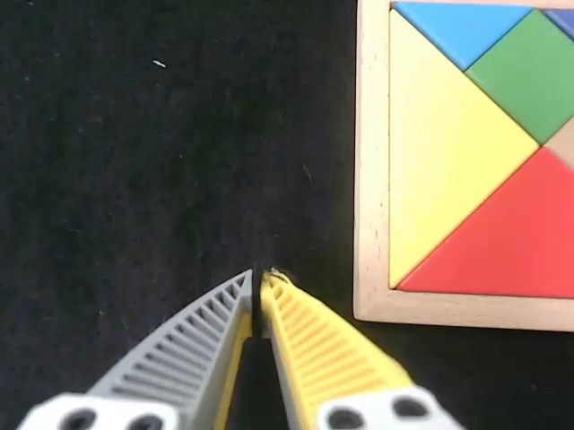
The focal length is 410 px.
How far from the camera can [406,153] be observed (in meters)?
0.14

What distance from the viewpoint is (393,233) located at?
133mm

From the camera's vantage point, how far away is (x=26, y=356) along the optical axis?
0.14m

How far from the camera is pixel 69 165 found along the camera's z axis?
143mm

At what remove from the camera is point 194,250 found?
5.44 inches

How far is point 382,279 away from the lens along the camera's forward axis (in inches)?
5.18

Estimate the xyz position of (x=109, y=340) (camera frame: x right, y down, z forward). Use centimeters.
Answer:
(-5.6, 4.3, 13.6)

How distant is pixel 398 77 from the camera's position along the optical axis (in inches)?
5.47

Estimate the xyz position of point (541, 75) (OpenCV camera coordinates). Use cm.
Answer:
(8.6, -4.4, 13.3)

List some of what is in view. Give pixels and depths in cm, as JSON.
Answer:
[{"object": "yellow triangle", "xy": [448, 171], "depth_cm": 13.5}]

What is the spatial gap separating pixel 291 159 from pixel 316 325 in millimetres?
60

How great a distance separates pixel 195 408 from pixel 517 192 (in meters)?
0.12

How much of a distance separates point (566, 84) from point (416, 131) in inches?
1.95

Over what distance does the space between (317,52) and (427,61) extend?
37mm

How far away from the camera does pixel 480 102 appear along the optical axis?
13.7 centimetres

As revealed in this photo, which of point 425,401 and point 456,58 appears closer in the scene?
point 425,401

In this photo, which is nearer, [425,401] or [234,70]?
[425,401]
